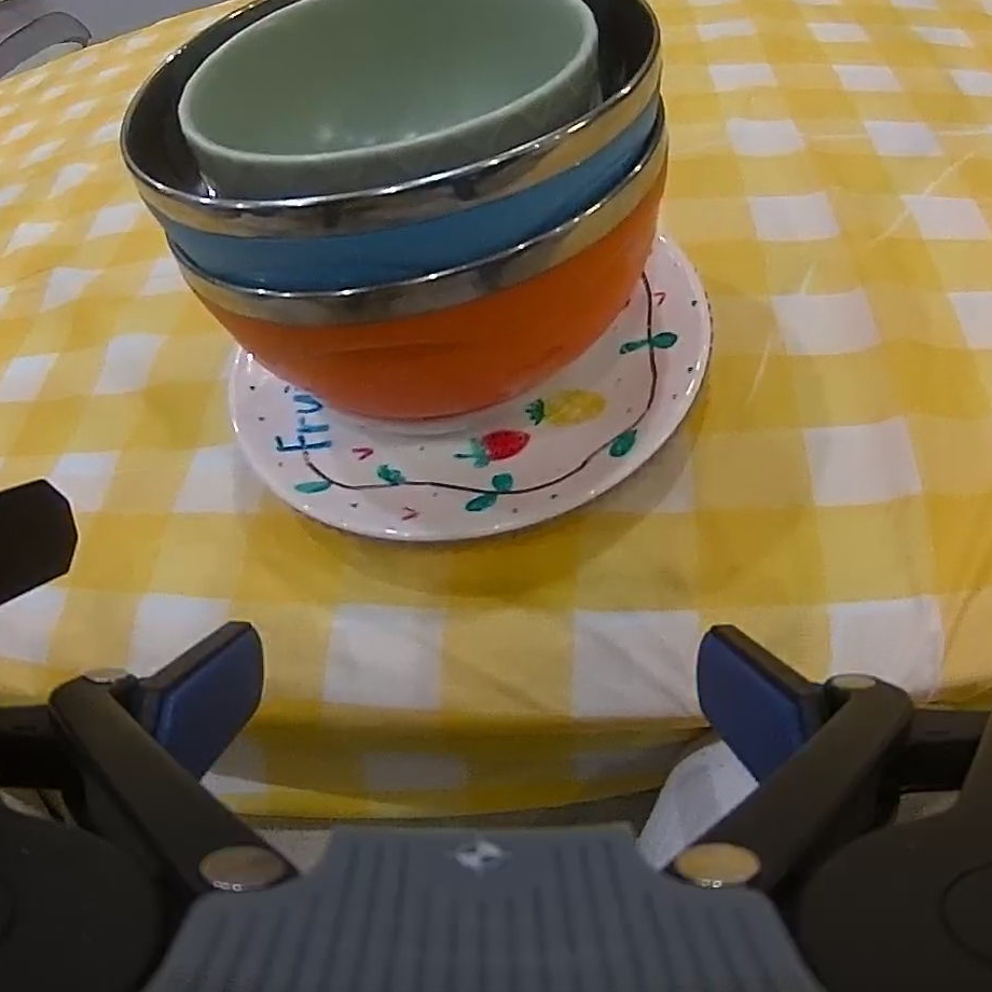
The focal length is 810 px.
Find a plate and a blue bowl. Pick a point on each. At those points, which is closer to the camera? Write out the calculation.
Plate: pixel (534, 458), depth ~ 20.9 cm
Blue bowl: pixel (389, 234), depth ~ 13.9 cm
Compare the depths: 13.9 < 20.9
Closer to the camera: blue bowl
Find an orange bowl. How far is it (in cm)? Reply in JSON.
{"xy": [468, 356], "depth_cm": 16.8}
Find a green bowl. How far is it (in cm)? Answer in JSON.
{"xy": [389, 79], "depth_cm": 19.0}
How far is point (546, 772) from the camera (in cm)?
18.0
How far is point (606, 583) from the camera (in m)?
0.190
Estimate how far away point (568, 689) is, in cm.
17.6
